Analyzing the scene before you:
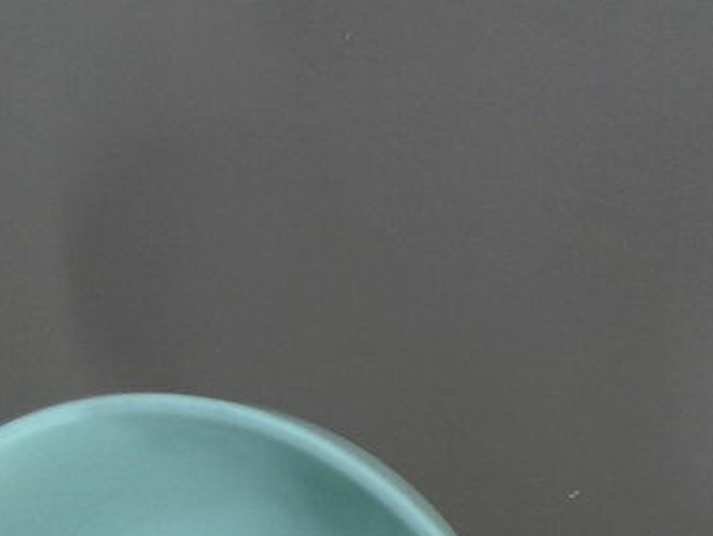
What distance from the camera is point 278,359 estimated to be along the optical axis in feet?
1.024

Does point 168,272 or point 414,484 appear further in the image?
point 168,272

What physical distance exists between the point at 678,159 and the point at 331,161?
0.116 m

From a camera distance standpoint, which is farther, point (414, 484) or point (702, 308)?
point (414, 484)

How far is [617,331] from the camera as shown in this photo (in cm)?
27.7

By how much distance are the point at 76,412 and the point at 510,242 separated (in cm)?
14.7

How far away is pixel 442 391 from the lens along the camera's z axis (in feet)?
0.967

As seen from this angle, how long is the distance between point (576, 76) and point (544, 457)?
126 millimetres

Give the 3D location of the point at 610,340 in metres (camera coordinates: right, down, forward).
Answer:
(0.083, 0.024, 0.278)

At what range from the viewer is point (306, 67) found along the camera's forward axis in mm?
307

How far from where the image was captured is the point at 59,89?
336 mm

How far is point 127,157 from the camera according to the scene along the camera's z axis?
0.328 m

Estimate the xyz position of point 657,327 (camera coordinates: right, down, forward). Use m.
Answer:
(0.097, 0.019, 0.273)

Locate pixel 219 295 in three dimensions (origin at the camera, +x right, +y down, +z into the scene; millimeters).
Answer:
(-48, 10, 318)

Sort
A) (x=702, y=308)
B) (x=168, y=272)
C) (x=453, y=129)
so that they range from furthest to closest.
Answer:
1. (x=168, y=272)
2. (x=453, y=129)
3. (x=702, y=308)

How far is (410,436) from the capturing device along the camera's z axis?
0.978ft

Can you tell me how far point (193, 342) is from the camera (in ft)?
1.055

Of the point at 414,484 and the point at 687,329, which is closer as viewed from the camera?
the point at 687,329

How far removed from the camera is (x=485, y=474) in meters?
0.291

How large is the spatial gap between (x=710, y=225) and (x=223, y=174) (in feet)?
0.548

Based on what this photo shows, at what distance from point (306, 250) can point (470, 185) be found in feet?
0.203

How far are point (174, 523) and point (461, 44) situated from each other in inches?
6.90

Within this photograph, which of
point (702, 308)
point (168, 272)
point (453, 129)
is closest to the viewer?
point (702, 308)
